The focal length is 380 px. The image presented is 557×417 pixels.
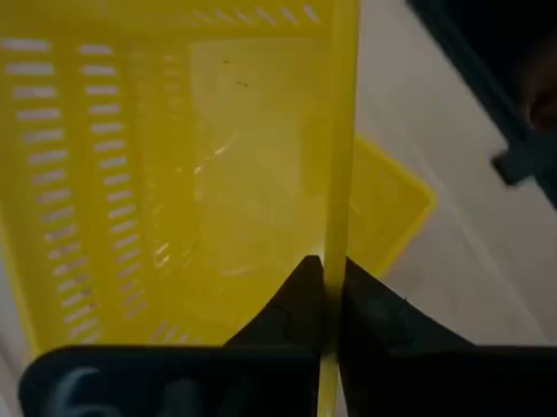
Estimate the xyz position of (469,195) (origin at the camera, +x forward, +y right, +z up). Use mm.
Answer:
(274, 143, 10)

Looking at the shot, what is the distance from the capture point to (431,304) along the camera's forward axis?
0.268 meters

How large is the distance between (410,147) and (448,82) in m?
0.060

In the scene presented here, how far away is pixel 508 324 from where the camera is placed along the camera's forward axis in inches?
10.29

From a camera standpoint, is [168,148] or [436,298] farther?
[436,298]

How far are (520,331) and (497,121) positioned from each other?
0.158 metres

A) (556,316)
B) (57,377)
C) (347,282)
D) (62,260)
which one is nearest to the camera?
(57,377)

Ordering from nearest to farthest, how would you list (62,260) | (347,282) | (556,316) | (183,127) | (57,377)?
(57,377) → (347,282) → (62,260) → (183,127) → (556,316)

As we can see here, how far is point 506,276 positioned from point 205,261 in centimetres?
21.7

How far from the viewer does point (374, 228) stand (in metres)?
0.276

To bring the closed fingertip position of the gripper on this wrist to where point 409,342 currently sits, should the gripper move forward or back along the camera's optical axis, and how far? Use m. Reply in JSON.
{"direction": "back", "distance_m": 0.050}

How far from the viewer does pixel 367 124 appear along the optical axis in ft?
0.940

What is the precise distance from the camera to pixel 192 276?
200 millimetres

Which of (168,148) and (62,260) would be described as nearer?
(62,260)

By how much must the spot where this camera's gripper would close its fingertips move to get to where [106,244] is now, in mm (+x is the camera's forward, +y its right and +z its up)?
(64, -93, 4)

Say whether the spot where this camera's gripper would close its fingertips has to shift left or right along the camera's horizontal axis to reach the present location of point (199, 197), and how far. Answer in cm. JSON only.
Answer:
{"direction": "left", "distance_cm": 5.6}

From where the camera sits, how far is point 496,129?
0.910 ft

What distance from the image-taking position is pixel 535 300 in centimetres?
26.2

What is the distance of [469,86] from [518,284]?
154mm

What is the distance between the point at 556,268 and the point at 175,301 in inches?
10.44

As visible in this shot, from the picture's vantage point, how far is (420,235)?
274mm

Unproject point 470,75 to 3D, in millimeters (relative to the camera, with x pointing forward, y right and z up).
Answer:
(283, 149, 103)

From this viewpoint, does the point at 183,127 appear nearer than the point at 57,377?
No

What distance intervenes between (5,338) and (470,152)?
0.380 metres

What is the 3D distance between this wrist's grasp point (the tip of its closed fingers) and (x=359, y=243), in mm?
173

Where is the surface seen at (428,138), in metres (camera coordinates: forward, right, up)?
(0.282, 0.115, 0.054)

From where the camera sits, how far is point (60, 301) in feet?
0.496
